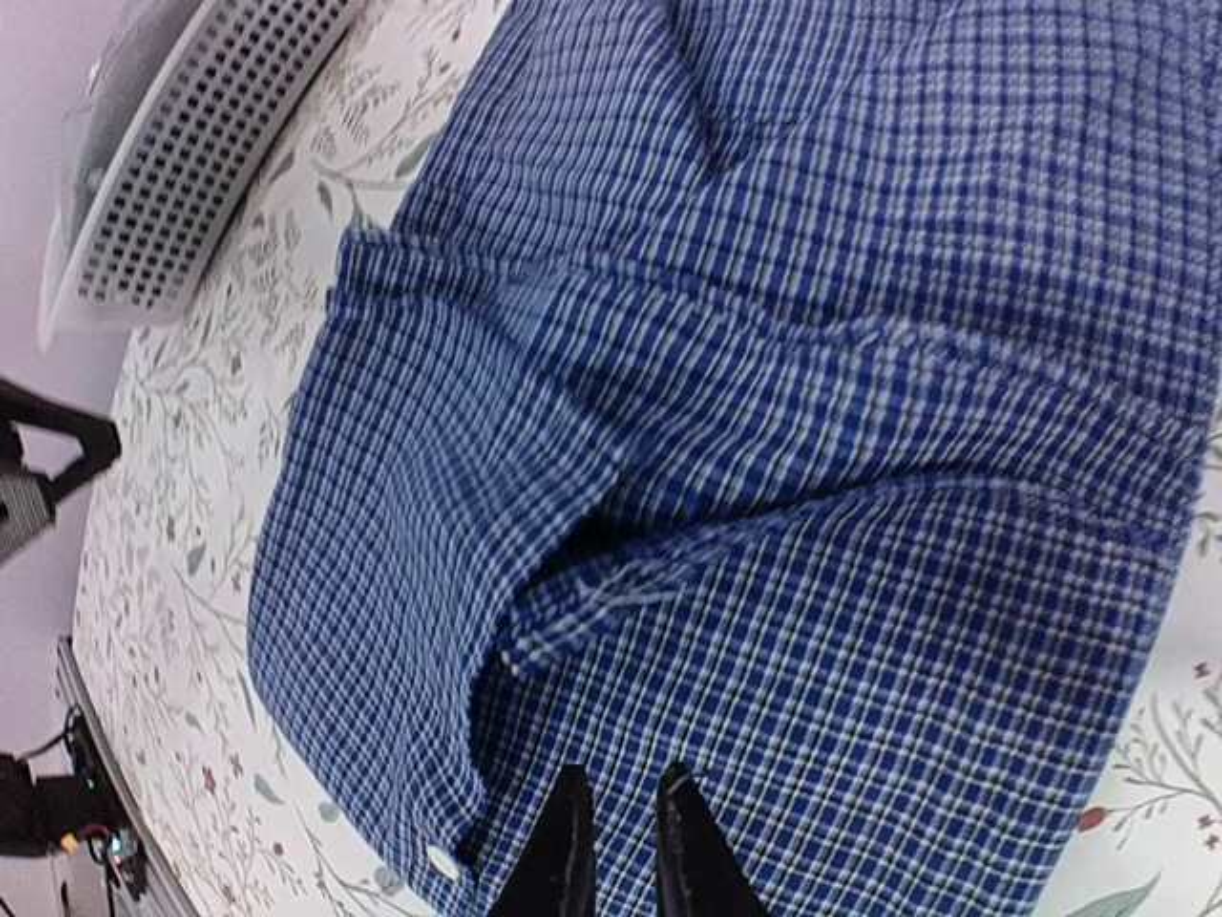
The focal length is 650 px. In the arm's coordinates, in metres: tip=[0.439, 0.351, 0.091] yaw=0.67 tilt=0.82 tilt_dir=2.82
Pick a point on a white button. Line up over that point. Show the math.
White button: at (440, 858)
Spot straight below the gripper: (744, 723)
Error right in the image ~ -0.088 m
Error up in the image ~ -0.049 m
Image right, in the arm's axes = (cos(yaw), sin(yaw)) = (cos(0.67), sin(0.67)) = (0.784, 0.621)
Image up, in the arm's axes = (-sin(yaw), cos(yaw)) = (-0.621, 0.784)
Move = error right * image right + error up * image up = -0.088 * (0.784, 0.621) + (-0.049) * (-0.621, 0.784) = (-0.039, -0.093) m
Goal = tip + move = (0.439, 0.351) + (-0.039, -0.093) = (0.400, 0.258) m
Distance to move = sqrt((-0.039)**2 + (-0.093)**2) = 0.101 m
Lined up already (within 0.02 m)? 0.101 >= 0.02, so no
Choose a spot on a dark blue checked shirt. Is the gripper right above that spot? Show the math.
Dark blue checked shirt: at (757, 396)
Spot straight below the gripper: (744, 723)
Error right in the image ~ 0.011 m
Error up in the image ~ 0.072 m
Image right, in the arm's axes = (cos(yaw), sin(yaw)) = (cos(0.67), sin(0.67)) = (0.784, 0.621)
Image up, in the arm's axes = (-sin(yaw), cos(yaw)) = (-0.621, 0.784)
Move = error right * image right + error up * image up = 0.011 * (0.784, 0.621) + 0.072 * (-0.621, 0.784) = (-0.036, 0.063) m
Goal = tip + move = (0.439, 0.351) + (-0.036, 0.063) = (0.403, 0.414) m
Distance to move = sqrt((-0.036)**2 + 0.063**2) = 0.073 m
Lined up (within 0.02 m)? 0.073 >= 0.02, so no
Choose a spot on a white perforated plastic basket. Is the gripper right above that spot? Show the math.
White perforated plastic basket: at (243, 62)
Spot straight below the gripper: (744, 723)
Error right in the image ~ -0.261 m
Error up in the image ~ 0.333 m
Image right, in the arm's axes = (cos(yaw), sin(yaw)) = (cos(0.67), sin(0.67)) = (0.784, 0.621)
Image up, in the arm's axes = (-sin(yaw), cos(yaw)) = (-0.621, 0.784)
Move = error right * image right + error up * image up = -0.261 * (0.784, 0.621) + 0.333 * (-0.621, 0.784) = (-0.411, 0.099) m
Goal = tip + move = (0.439, 0.351) + (-0.411, 0.099) = (0.028, 0.450) m
Distance to move = sqrt((-0.411)**2 + 0.099**2) = 0.423 m
Lined up (within 0.02 m)? 0.423 >= 0.02, so no
